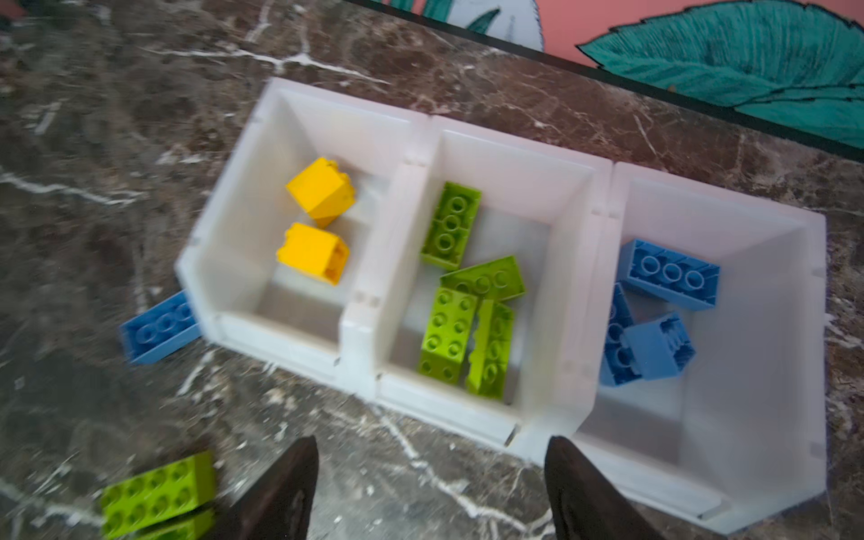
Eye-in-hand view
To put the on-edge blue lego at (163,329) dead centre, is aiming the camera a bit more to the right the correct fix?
no
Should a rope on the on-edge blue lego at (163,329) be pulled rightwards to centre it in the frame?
yes
